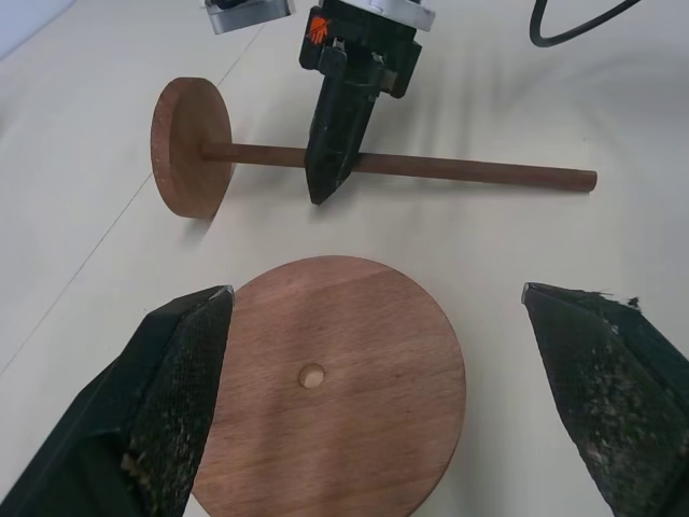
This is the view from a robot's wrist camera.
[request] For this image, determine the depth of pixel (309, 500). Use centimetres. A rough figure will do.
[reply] 17 cm
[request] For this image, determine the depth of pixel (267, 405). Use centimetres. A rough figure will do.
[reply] 19 cm
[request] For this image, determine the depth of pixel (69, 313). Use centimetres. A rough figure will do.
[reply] 27 cm
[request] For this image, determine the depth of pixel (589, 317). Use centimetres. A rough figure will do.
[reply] 8 cm
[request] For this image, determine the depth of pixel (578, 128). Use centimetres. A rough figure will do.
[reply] 27 cm
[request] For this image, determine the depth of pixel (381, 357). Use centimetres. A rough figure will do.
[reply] 19 cm
